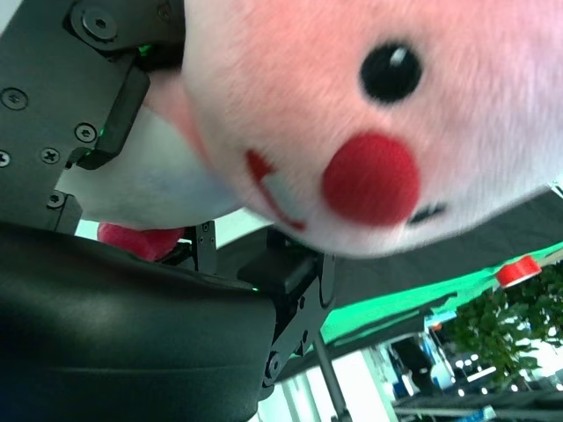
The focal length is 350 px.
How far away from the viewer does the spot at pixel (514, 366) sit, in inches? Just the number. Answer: 113.3
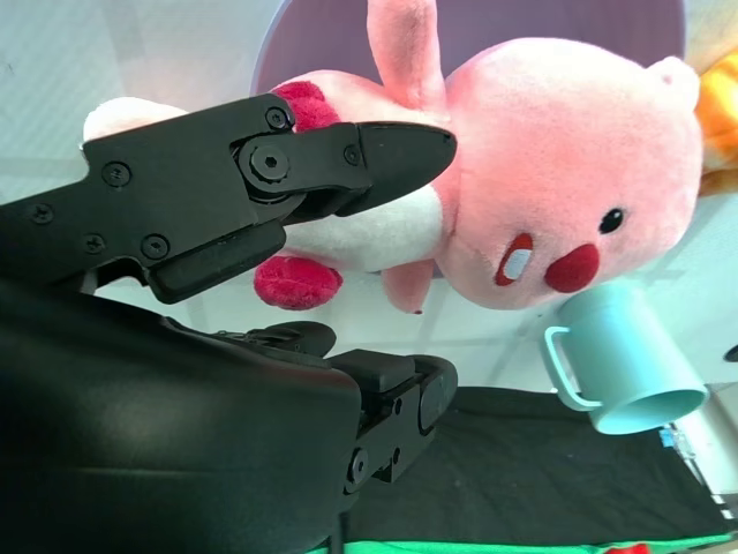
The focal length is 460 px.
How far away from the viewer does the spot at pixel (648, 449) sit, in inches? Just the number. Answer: 30.4
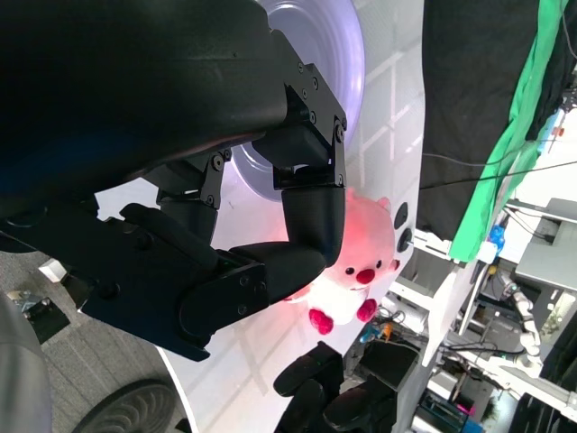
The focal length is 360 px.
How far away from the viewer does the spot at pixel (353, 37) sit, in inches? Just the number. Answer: 13.2
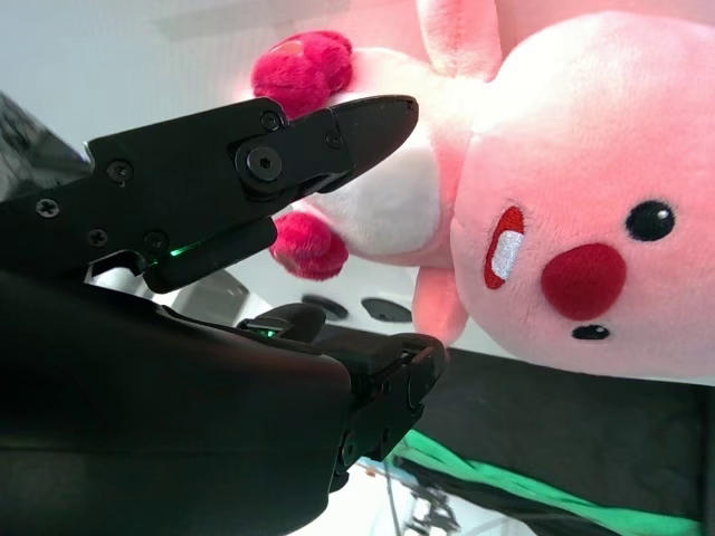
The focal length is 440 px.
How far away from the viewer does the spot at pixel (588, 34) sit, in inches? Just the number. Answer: 4.9
